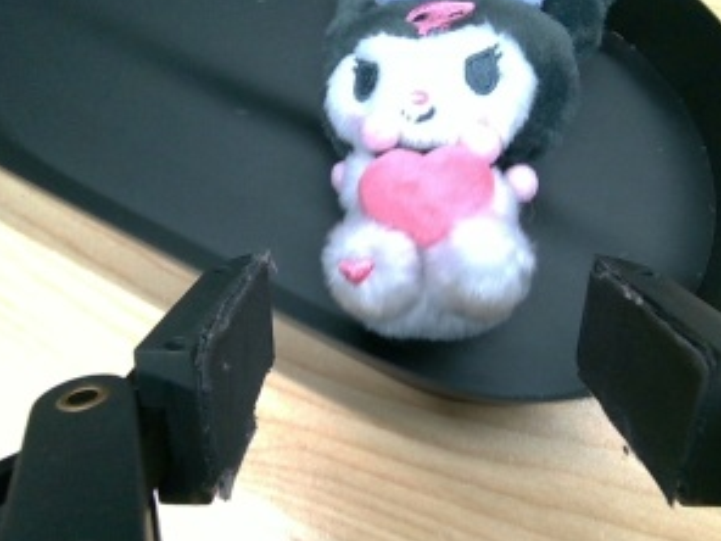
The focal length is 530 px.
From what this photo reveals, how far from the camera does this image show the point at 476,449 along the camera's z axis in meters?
0.15

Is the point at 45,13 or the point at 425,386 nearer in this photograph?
the point at 425,386

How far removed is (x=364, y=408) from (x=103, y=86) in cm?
14.5

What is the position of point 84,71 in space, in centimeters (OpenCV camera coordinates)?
(-9.9, -7.1, 19.4)

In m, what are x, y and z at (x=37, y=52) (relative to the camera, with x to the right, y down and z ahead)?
(-0.117, -0.079, 0.197)

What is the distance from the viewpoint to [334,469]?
0.504 feet

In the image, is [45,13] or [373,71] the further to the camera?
[45,13]

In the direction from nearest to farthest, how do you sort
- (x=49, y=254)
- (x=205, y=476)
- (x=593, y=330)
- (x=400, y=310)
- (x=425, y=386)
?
(x=205, y=476), (x=593, y=330), (x=400, y=310), (x=425, y=386), (x=49, y=254)

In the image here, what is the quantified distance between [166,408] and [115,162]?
13.9 cm

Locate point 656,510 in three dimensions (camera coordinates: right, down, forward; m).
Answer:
(0.085, 0.069, 0.147)

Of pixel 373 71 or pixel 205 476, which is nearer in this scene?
pixel 205 476

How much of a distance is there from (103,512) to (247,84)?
0.543 ft

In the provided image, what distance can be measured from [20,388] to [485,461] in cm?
14.1

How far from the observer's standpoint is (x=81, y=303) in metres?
0.17

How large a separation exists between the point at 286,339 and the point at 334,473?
0.04 metres

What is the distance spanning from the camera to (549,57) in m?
0.14

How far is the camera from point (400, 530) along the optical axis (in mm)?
148

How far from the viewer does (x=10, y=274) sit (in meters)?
0.17

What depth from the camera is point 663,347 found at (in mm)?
75

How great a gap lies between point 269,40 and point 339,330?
0.360 ft

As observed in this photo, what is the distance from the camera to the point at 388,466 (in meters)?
0.15

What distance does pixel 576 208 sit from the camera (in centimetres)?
17.2

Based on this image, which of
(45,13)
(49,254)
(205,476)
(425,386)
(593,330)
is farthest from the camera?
(45,13)
